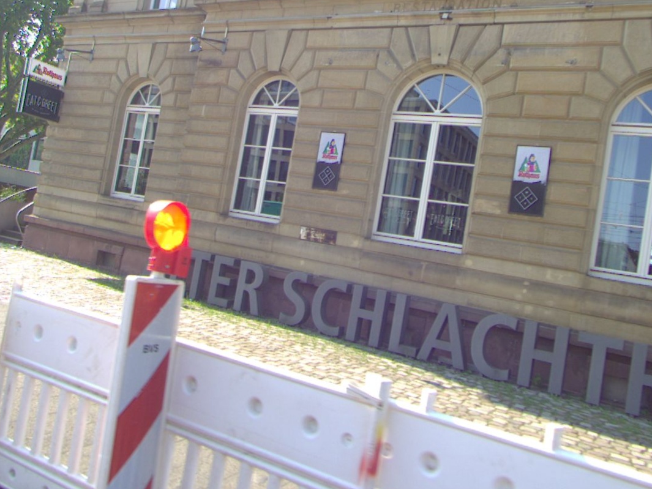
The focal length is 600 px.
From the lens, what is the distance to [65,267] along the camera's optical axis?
13.2 m

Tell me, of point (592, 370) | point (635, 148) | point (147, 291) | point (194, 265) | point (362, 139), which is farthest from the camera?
point (147, 291)

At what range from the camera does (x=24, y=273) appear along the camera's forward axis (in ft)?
37.4

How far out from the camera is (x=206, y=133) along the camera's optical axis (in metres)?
12.1

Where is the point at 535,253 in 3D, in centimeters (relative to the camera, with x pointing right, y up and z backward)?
(305, -12, -888)

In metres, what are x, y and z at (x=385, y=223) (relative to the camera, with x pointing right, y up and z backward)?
(1.06, 0.36, -10.77)

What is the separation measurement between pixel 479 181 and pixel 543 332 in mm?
2357

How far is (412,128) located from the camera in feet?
35.7

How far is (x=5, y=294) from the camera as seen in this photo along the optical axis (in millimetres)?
8909

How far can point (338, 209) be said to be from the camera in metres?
10.5

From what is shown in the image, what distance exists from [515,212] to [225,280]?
16.7 feet

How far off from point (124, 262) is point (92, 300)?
398cm

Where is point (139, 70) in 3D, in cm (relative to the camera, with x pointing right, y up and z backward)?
(-438, 393, -1393)

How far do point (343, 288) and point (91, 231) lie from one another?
23.9 feet

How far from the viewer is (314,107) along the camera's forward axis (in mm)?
10889

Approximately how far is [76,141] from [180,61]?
3600mm

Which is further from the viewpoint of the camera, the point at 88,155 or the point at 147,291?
the point at 88,155

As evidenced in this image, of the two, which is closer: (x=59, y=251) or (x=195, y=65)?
(x=195, y=65)

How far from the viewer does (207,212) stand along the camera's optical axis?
1193cm

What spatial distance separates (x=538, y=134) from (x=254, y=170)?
18.7 feet

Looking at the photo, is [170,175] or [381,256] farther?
[170,175]

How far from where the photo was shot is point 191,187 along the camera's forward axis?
1212cm

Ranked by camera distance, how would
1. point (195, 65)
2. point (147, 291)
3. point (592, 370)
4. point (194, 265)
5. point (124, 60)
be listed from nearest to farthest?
point (194, 265) → point (592, 370) → point (147, 291) → point (195, 65) → point (124, 60)
